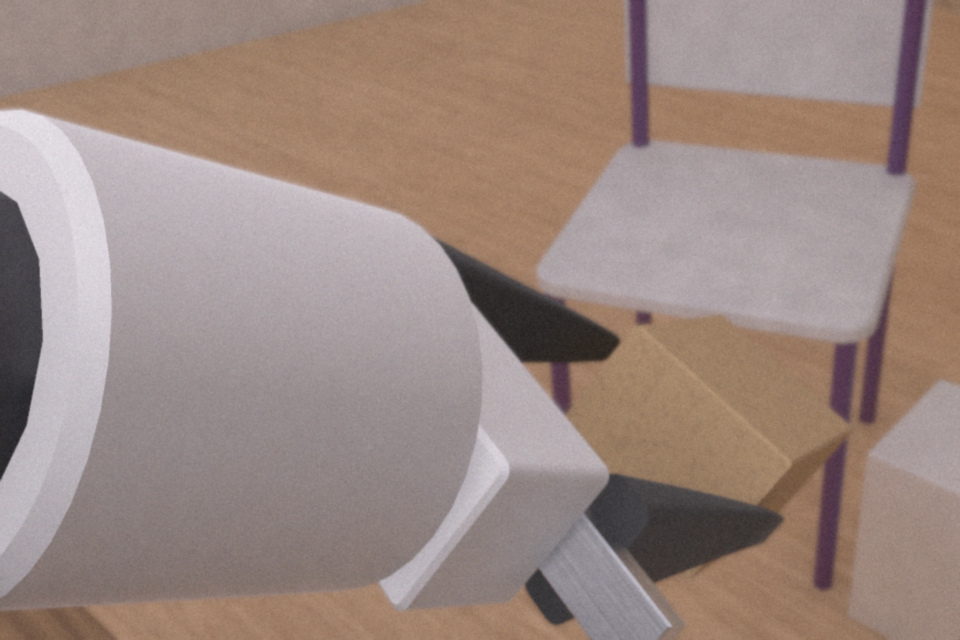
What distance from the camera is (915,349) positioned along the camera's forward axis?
2.121 m

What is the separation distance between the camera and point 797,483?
34.0 centimetres

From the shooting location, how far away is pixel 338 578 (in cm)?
20.9

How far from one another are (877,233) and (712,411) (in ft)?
4.521

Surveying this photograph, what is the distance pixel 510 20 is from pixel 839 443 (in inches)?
133.02

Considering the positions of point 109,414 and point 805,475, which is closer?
point 109,414

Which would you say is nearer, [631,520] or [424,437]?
[424,437]

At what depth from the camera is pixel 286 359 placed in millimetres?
177

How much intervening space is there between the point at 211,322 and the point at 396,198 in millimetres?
2606

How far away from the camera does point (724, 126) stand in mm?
2896

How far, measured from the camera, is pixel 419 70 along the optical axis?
3350 millimetres

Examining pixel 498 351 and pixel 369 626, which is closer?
pixel 498 351

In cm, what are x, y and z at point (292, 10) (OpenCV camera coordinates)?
(-57.1, -94.2, 365.7)

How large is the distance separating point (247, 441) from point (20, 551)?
0.109 ft

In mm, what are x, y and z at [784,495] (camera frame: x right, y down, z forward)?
(85, 49, 336)

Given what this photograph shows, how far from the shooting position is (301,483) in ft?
0.599

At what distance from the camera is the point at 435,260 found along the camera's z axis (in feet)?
0.703

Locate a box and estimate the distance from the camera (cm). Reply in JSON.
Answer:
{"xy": [706, 415], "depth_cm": 30.2}
